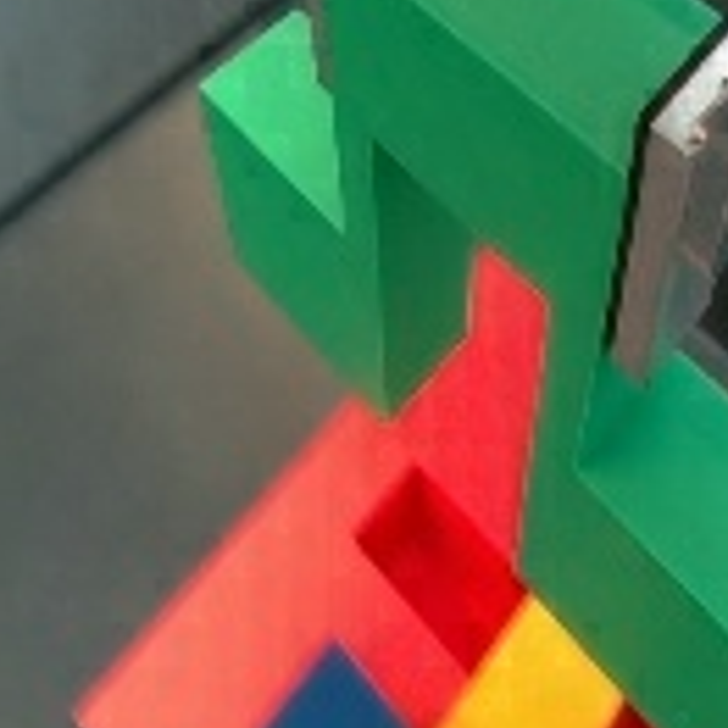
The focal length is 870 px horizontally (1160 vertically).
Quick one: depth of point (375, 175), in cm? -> 16.5 cm
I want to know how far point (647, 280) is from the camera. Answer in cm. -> 11.4 cm
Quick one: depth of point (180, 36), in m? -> 0.500 m
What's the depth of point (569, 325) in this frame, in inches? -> 5.3 in
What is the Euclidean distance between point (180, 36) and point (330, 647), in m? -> 0.336 m
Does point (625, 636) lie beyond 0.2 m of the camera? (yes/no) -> no
